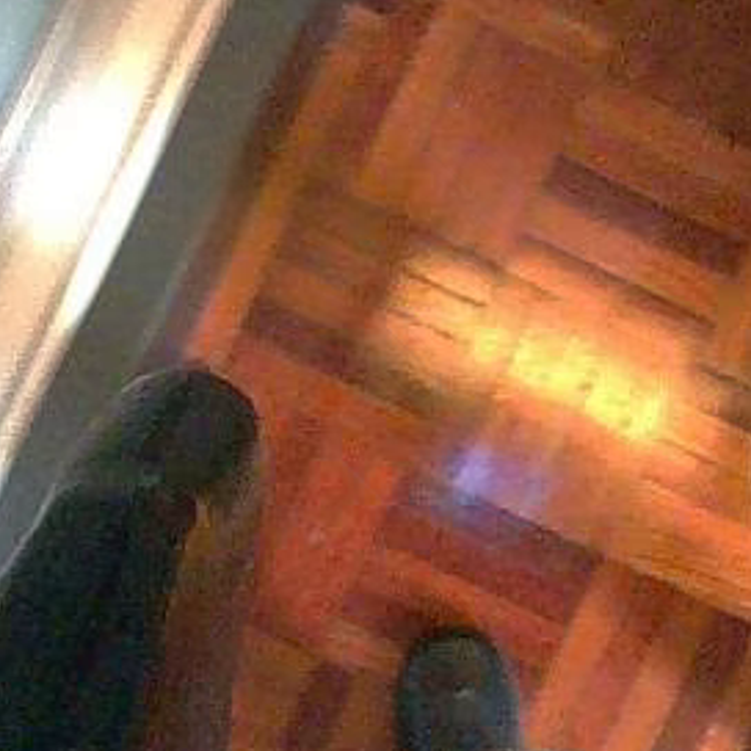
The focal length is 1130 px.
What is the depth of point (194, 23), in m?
0.57
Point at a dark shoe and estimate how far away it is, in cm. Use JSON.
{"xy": [459, 710], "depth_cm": 60.0}
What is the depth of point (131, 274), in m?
0.58
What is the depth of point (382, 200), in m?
0.67
